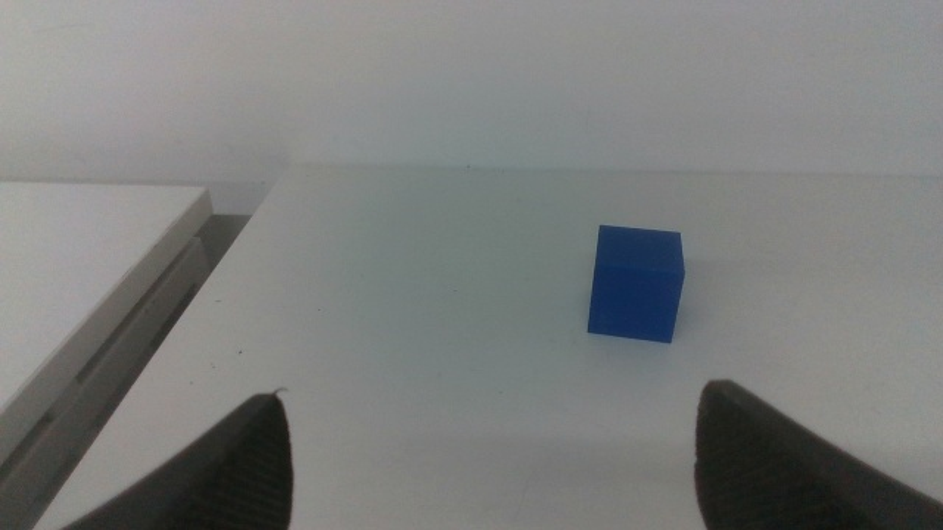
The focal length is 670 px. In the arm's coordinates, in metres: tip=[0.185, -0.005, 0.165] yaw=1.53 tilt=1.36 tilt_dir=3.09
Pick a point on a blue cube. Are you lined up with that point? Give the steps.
Blue cube: at (635, 283)
Going straight down, the gripper lands: below the picture
Offset right in the picture ~ 0.096 m
Offset up in the picture ~ 0.233 m
Picture right, in the arm's axes = (cos(yaw), sin(yaw)) = (cos(1.53), sin(1.53)) = (0.041, 0.999)
Picture up, in the arm's axes = (-sin(yaw), cos(yaw)) = (-0.999, 0.041)
Move = offset right * picture right + offset up * picture up = 0.096 * (0.041, 0.999) + 0.233 * (-0.999, 0.041) = (-0.229, 0.105) m
New position = tip + move = (0.185, -0.005) + (-0.229, 0.105) = (-0.044, 0.100) m
Distance to move = sqrt((-0.229)**2 + 0.105**2) = 0.252 m
Lined up (within 0.02 m)? 0.252 >= 0.02, so no
